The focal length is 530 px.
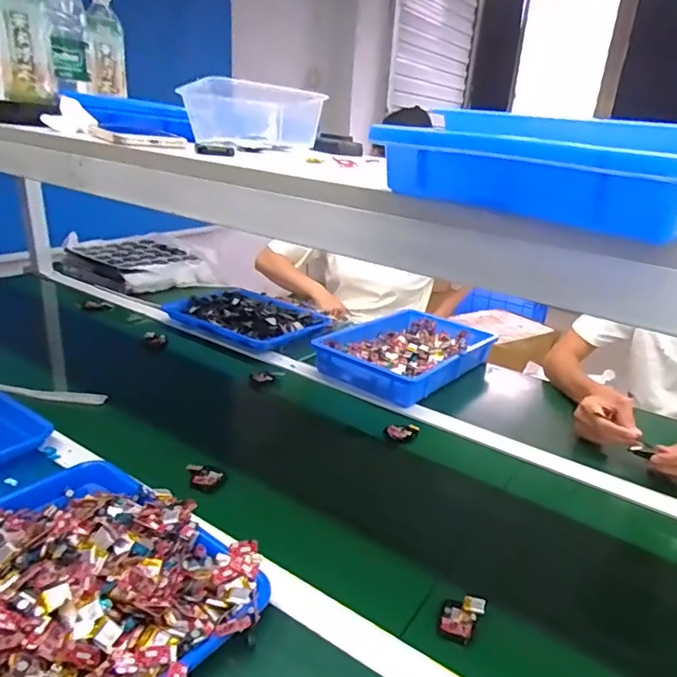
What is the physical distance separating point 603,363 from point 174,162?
1508 mm

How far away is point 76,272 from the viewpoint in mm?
1466

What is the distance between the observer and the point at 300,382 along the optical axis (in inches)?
40.55

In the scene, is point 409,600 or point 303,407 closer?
point 409,600

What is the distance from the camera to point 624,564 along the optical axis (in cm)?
106.9

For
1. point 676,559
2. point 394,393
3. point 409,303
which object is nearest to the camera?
point 394,393

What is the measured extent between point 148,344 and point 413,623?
2.578ft

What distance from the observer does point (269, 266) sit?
149.5cm

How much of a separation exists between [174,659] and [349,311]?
1088 mm

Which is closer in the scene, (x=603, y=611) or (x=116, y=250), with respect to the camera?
(x=603, y=611)

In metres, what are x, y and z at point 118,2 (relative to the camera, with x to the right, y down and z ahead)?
(-0.595, -0.914, 1.529)

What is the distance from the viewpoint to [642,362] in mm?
1011

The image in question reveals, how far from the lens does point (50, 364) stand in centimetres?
159.5

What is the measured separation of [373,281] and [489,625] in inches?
43.89

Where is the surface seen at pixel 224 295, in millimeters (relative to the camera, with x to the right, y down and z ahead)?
(-266, -101, 1282)

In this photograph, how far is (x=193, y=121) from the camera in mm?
667

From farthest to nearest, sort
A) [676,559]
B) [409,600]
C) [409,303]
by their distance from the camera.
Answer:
[409,303], [676,559], [409,600]

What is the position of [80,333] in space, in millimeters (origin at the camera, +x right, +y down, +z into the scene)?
(-730, -14, 1585)

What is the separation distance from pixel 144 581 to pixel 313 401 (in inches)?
23.77

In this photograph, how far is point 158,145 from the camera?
560 millimetres

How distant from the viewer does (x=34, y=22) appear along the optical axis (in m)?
0.720

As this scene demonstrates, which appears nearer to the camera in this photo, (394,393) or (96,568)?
(96,568)

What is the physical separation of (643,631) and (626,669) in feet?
0.278
